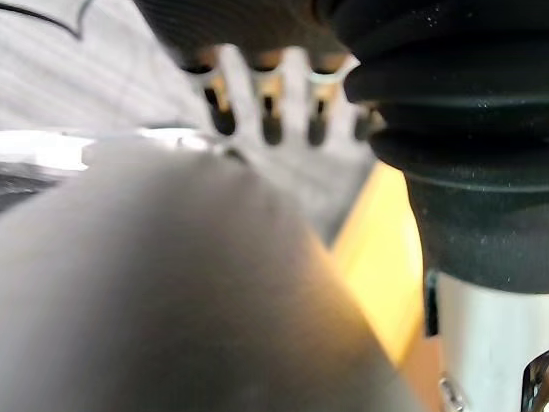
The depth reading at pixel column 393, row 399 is 9 centimeters.
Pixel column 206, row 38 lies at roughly 10 centimeters from the camera.
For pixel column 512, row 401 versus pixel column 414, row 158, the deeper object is pixel column 512, row 401.
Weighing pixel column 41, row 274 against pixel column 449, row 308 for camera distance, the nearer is pixel column 449, row 308.
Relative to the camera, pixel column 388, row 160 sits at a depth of 8 centimeters.
